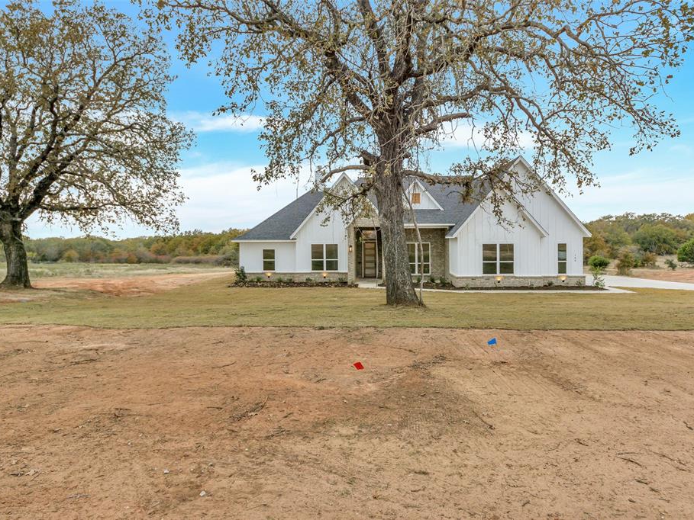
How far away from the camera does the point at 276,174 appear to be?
41.4 feet

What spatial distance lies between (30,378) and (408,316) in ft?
23.5

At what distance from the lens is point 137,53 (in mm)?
20410

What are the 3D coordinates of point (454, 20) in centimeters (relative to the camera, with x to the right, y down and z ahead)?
(226, -502, 896)

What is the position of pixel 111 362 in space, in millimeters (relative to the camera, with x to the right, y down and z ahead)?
(-3563, 1559, 6657)

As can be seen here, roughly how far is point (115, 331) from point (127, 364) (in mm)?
2682

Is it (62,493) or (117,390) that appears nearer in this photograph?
(62,493)

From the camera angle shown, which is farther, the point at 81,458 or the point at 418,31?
the point at 418,31

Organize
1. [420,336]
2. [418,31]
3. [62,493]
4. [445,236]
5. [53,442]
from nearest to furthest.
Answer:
[62,493], [53,442], [420,336], [418,31], [445,236]

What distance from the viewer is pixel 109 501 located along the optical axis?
3.16 m

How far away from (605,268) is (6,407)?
119 feet

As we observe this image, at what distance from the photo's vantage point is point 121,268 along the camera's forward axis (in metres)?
42.0

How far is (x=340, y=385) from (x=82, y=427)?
282cm

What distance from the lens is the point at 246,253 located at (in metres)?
24.1

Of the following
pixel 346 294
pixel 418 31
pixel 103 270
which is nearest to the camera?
pixel 418 31

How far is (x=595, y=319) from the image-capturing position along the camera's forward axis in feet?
31.9

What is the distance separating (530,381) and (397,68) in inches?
344

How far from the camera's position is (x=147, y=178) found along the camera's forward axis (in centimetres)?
2032

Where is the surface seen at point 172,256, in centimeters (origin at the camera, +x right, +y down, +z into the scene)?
(-2181, -43, 5483)

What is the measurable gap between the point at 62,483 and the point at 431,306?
10.7m

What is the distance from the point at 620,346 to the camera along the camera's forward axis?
7411 mm

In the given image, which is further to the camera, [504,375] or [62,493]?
[504,375]

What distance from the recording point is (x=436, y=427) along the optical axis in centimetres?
441
